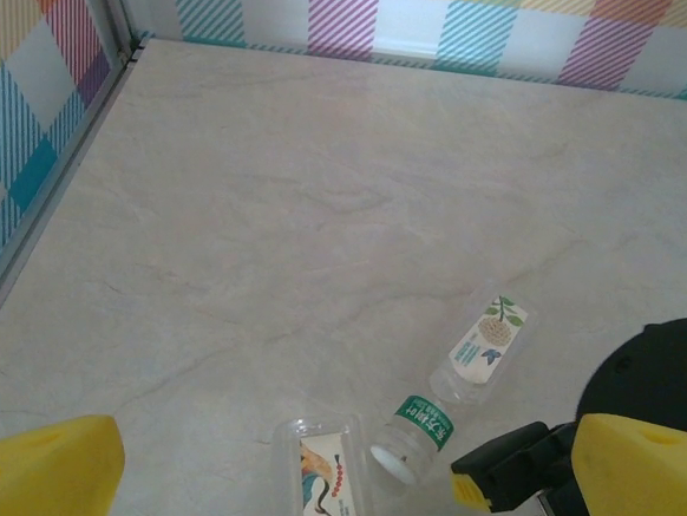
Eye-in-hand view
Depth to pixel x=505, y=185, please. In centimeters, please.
About 50.6 centimeters.

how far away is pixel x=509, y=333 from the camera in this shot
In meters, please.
About 0.338 meters.

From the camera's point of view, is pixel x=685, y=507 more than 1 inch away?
Yes.

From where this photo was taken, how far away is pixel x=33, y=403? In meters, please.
About 0.341 meters.

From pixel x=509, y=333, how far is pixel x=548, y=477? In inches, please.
About 5.1 inches.

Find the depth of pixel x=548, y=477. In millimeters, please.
About 222 millimeters.

